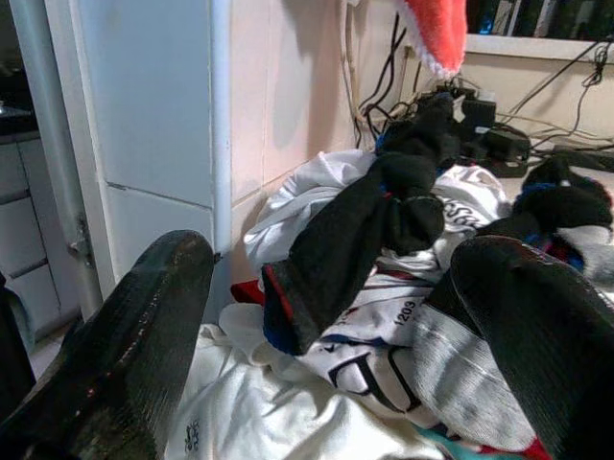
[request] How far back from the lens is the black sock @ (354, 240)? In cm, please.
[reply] 22.3 centimetres
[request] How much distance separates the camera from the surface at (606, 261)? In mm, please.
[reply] 196 millimetres
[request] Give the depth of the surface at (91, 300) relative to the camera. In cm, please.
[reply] 43.3 centimetres
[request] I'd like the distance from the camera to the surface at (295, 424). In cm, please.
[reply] 21.4 centimetres
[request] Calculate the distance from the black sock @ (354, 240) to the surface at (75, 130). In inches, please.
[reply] 11.0 inches
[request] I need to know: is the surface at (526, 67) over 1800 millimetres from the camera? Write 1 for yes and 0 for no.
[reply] 0
